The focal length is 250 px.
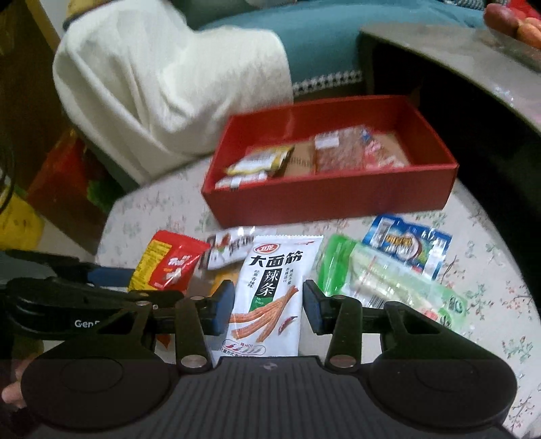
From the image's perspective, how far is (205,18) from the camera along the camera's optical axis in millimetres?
595

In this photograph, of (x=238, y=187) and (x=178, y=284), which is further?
(x=238, y=187)

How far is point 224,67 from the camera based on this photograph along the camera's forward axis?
33.1cm

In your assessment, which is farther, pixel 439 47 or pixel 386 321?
pixel 439 47

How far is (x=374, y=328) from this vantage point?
0.086 metres

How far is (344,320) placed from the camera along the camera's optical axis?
0.261 feet

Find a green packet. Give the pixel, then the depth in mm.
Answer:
[388,280], 216 mm

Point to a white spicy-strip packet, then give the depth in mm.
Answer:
(270, 293), 141 mm

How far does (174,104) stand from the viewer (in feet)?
1.102

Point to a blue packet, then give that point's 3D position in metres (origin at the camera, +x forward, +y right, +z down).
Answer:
[409, 243], at (0.233, 0.144, 0.016)

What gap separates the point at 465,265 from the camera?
214 mm

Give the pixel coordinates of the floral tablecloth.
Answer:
(490, 270)

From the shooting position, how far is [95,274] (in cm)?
18.0

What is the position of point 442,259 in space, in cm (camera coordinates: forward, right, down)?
(21.6, 17.8, 3.2)

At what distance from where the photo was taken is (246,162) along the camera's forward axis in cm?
30.8

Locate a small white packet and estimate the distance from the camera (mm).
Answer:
[230, 250], 285 mm

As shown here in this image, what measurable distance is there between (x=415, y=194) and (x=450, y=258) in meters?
0.083

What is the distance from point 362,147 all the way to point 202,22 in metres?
0.723

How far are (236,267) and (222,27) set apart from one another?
0.612 metres

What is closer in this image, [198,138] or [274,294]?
[274,294]

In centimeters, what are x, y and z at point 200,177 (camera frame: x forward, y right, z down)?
(41.0, -11.9, -8.5)

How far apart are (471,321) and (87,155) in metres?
0.689
